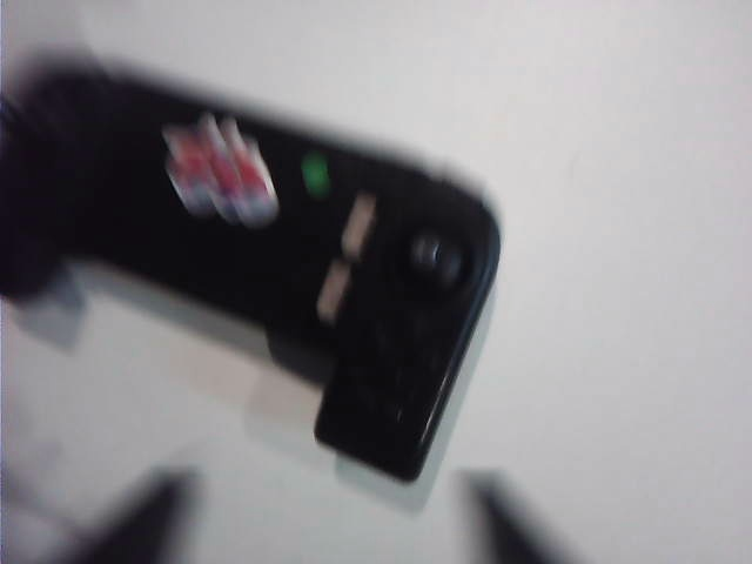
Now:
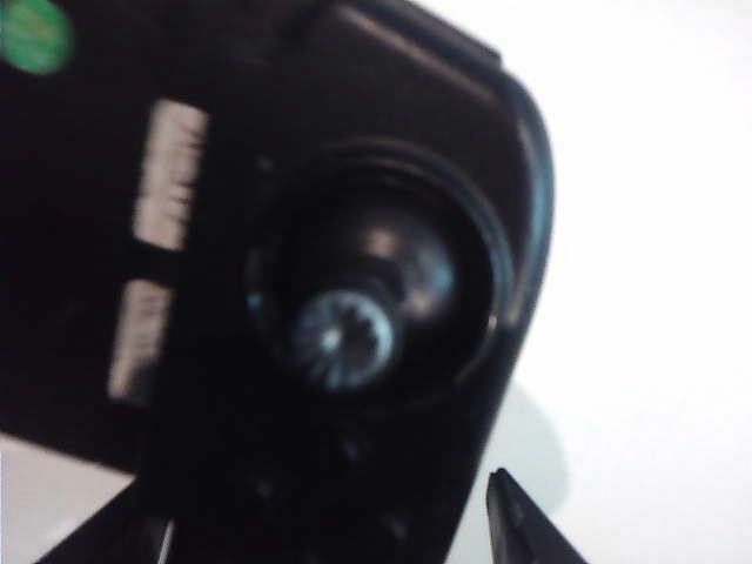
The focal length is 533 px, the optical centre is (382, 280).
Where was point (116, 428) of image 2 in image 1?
[319, 315]
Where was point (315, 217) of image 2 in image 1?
[417, 227]
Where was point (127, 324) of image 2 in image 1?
[334, 270]
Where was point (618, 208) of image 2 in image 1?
[551, 256]
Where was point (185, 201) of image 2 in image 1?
[369, 221]
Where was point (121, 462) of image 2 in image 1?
[318, 332]
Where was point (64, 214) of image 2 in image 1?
[319, 225]
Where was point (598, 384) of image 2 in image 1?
[544, 349]
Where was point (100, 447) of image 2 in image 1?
[310, 323]
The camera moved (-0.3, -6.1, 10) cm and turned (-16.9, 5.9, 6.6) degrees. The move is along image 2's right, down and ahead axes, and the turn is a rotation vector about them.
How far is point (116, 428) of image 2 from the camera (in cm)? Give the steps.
Same point in image 1: (319, 315)
Lens distortion: small
Corrected for the turn = (319, 315) rotated by (16.9, -5.9, -6.6) degrees = (255, 166)
Parallax in y = 166 - 428 = -262 px
Pixels from centre = 166 - 280 = -114 px
Depth = (focal length × move down - pixels from centre × move ahead) / parallax = (533 × (-6.1) - (-114) × 10) / (-262) = (-3251.3 - (-1140)) / (-262) = -2111.3 / (-262) = 8.1 cm
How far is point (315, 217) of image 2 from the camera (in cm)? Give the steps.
Same point in image 1: (417, 227)
Lens distortion: small
Corrected for the turn = (417, 227) rotated by (16.9, -5.9, -6.6) degrees = (346, 58)
Parallax in y = 58 - 217 = -159 px
Pixels from centre = 58 - 280 = -222 px
Depth = (focal length × move down - pixels from centre × move ahead) / parallax = (533 × (-6.1) - (-222) × 10) / (-159) = (-3251.3 - (-2220)) / (-159) = -1031.3 / (-159) = 6.5 cm
